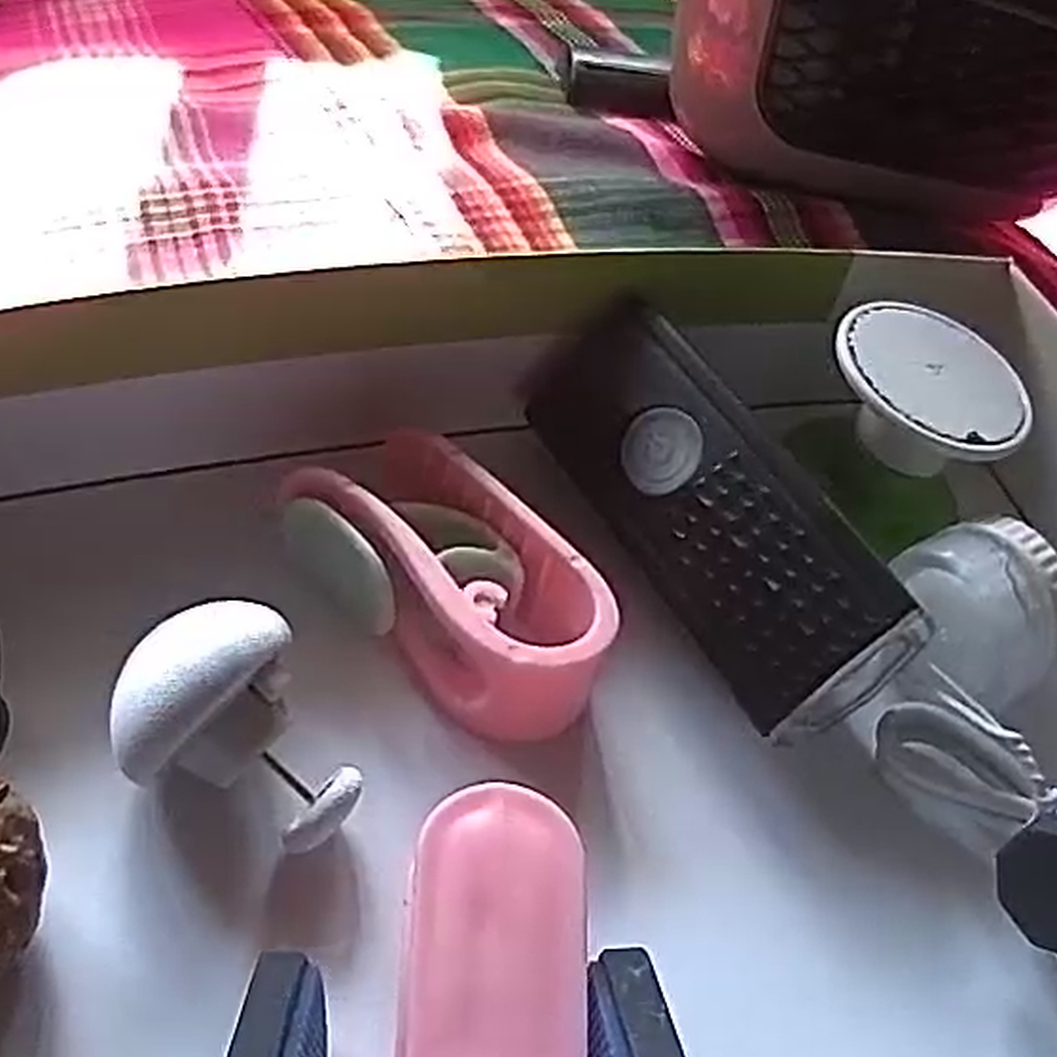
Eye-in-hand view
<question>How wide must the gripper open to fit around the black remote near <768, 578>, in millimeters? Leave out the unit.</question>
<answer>26</answer>
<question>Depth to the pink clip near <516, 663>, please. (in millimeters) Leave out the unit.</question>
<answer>141</answer>
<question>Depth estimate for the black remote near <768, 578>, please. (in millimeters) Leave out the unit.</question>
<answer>149</answer>
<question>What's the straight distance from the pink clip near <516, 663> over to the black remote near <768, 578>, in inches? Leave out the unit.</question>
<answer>1.4</answer>
